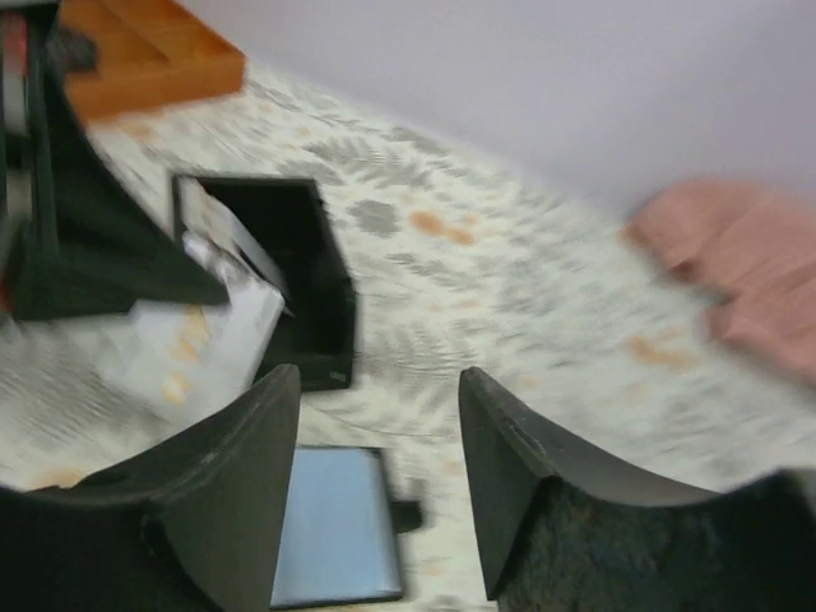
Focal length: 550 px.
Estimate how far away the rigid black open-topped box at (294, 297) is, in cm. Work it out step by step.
Actual size ~ 18.8 cm
Edges: (238, 176), (337, 387)
Apparent size = sqrt((337 - 238)**2 + (387 - 176)**2) = 233 px
Distance from the camera = focal length * actual size / apparent size = 550 * 18.8 / 233 = 44.4 cm
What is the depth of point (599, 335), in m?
0.563
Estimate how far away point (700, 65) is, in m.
0.613
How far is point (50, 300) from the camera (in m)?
0.202
